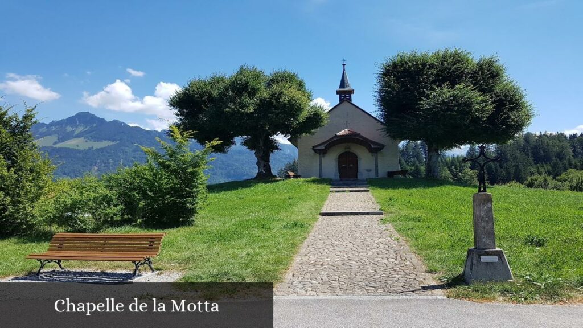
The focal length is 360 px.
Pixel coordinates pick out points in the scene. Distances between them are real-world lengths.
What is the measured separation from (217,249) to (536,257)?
713 centimetres

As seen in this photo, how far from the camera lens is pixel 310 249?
29.6 feet

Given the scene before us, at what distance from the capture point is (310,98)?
33812 millimetres

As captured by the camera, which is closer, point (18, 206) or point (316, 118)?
point (18, 206)

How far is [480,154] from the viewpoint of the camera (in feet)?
22.2

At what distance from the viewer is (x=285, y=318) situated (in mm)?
4969

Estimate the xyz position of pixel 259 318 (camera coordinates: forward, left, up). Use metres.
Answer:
(5.01, 0.45, -2.17)

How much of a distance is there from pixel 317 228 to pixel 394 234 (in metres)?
2.58

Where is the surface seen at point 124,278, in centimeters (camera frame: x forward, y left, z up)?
(704, 330, -226)

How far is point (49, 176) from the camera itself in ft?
41.7

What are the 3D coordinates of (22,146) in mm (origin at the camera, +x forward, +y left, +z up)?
(13195, 9983, 666)

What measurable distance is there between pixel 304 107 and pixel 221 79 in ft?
28.0

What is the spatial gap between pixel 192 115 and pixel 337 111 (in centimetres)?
1447

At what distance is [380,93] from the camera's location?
31875 mm

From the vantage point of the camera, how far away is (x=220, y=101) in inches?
1133

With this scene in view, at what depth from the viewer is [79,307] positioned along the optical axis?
5.62 meters

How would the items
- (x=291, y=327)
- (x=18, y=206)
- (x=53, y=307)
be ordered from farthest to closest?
(x=18, y=206)
(x=53, y=307)
(x=291, y=327)

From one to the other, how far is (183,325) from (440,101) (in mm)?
26881

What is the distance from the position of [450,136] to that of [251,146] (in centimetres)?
1832

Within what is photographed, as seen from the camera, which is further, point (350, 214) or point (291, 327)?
point (350, 214)

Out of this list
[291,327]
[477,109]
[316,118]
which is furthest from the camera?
[316,118]

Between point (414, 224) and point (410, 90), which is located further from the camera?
point (410, 90)

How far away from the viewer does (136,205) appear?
40.3ft
